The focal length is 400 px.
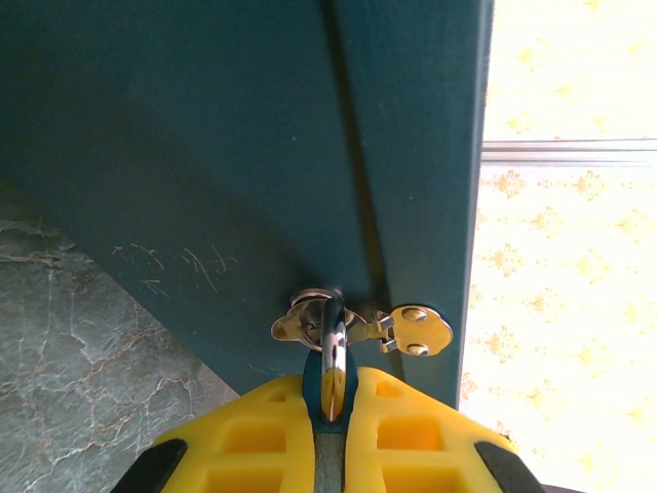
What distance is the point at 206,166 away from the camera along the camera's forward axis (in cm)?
6.7

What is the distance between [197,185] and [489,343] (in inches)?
25.68

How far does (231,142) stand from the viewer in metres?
0.062

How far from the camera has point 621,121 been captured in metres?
0.620

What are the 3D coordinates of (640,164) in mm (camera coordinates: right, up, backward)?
(513, 134, -648)

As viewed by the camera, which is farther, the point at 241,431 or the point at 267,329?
the point at 267,329

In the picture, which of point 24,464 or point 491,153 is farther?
point 491,153

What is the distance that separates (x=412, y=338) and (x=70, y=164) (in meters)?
0.078

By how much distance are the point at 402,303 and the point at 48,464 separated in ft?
0.321

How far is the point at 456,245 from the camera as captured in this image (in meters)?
0.069

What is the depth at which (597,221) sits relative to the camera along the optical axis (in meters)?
0.649

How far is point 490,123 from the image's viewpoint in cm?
68.2

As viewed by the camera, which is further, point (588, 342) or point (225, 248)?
point (588, 342)

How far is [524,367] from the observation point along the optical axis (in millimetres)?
609

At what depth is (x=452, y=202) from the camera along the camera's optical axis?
62 mm

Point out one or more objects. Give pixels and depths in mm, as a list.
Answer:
- little hinged plate [419,330]: 89 mm
- small metal hasp [306,320]: 88 mm
- padlock [330,384]: 75 mm

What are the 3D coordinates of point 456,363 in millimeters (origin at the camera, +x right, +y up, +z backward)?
(34, -30, -103)

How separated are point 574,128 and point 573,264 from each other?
0.222 meters
